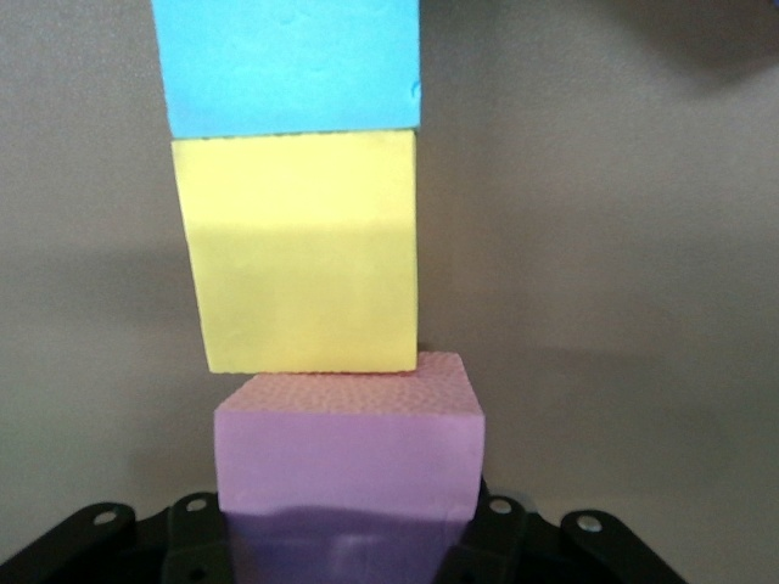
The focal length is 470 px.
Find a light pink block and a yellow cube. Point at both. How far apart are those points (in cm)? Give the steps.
Light pink block: pixel (349, 473), depth ≈ 10.3 cm
Yellow cube: pixel (301, 222), depth ≈ 12.2 cm
Gap in the image plane ≈ 6.0 cm
Depth gap = 12.2 − 10.3 = 1.9 cm
Distance = √(gap in the image plane² + depth gap²) = √(6.0² + 1.9²) = 6.3 cm
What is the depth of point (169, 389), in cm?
20.2
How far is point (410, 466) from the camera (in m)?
0.102
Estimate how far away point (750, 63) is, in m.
0.156
